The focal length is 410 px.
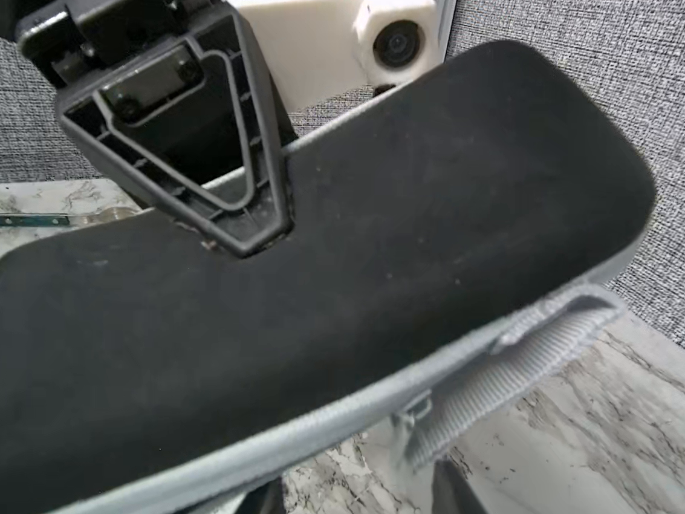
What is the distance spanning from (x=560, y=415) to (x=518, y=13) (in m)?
0.555

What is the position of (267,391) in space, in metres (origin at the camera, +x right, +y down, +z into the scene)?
(-0.015, 0.024, 0.080)

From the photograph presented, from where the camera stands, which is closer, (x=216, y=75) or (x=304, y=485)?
(x=216, y=75)

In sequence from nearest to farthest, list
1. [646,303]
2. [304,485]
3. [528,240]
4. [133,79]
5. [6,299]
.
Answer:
[528,240] < [6,299] < [133,79] < [304,485] < [646,303]

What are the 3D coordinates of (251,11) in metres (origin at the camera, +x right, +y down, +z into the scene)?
(-0.033, -0.083, 0.150)

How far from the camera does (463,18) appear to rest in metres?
0.725

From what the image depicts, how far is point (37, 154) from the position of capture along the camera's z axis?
611 millimetres

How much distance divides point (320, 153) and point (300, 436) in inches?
2.87

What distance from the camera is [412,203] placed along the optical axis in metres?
0.100

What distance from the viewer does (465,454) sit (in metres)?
0.303

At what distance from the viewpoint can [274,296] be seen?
0.093m

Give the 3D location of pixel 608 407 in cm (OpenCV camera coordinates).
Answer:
(23.4, 12.3, 34.8)

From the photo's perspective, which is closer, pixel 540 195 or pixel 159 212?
pixel 540 195

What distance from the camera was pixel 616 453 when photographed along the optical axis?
31.0cm

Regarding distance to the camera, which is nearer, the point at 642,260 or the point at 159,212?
the point at 159,212

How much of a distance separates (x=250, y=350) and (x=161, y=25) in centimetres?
10.6

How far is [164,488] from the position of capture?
0.078 meters

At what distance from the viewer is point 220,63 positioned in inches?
5.15

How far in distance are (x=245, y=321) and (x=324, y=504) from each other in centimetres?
21.9

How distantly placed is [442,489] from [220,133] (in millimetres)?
115

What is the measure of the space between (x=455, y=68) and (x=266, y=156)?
0.062 meters

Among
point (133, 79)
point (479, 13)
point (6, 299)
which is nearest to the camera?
point (6, 299)

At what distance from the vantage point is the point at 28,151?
60.5cm
